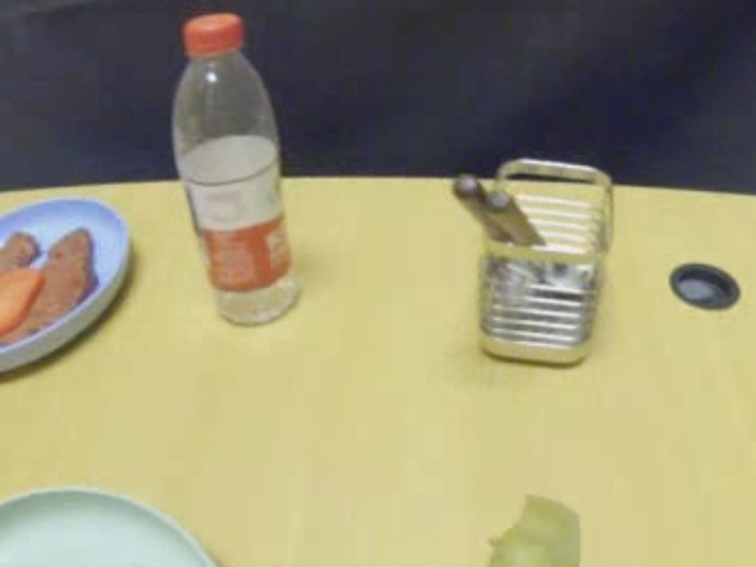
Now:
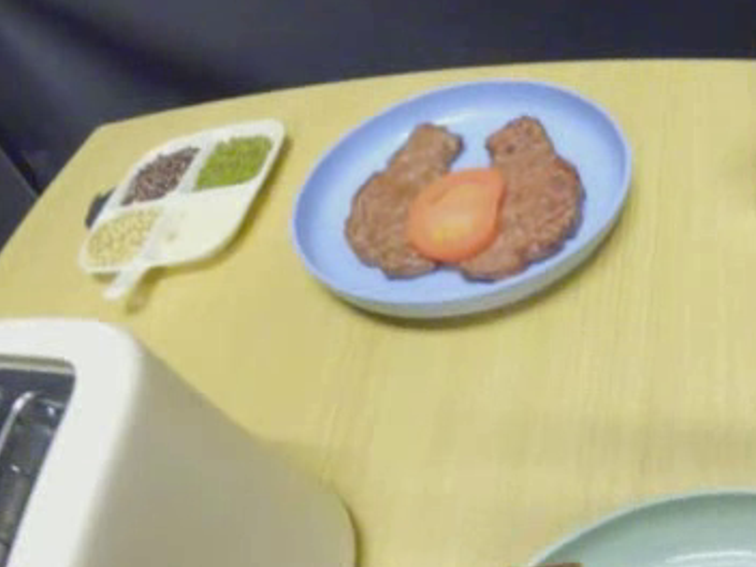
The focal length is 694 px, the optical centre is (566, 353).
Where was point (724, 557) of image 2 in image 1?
[81, 546]
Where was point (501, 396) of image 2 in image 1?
out of view
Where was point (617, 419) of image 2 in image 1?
[55, 452]
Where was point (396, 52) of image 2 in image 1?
[45, 164]
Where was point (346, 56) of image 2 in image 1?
[12, 166]
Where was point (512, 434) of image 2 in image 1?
out of view
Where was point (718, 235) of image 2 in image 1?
[172, 319]
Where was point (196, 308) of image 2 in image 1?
out of view
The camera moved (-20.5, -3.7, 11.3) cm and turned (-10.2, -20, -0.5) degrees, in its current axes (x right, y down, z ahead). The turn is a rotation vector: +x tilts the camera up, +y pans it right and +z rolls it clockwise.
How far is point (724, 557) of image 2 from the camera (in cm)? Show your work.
Same point in image 1: (81, 546)
Lens distortion: too large to triangulate
Depth: about 26.1 cm
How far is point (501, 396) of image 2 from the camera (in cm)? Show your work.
Same point in image 1: out of view, so can't triangulate
Depth: about 33.5 cm
